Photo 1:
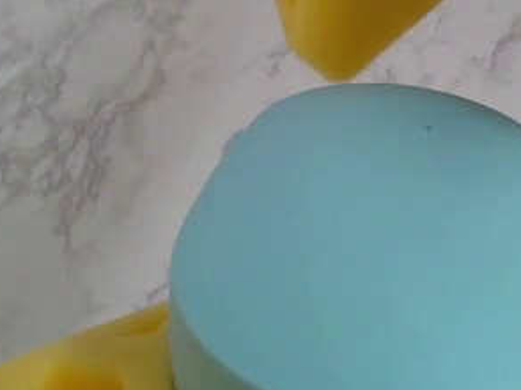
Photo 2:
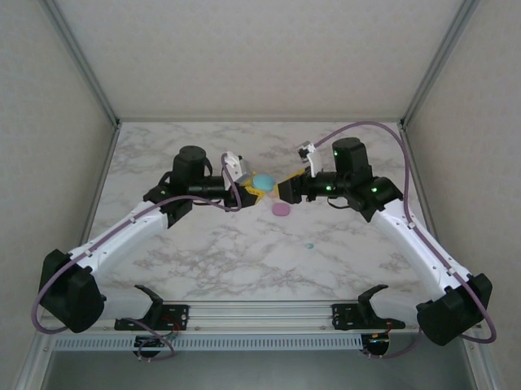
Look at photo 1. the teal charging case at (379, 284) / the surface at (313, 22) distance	3.4 in
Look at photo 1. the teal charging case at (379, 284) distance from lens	2.2 in
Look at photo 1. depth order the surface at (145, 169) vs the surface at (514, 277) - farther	the surface at (145, 169)
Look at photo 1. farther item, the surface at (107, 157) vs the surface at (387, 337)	the surface at (107, 157)
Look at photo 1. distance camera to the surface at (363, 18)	5.4 in
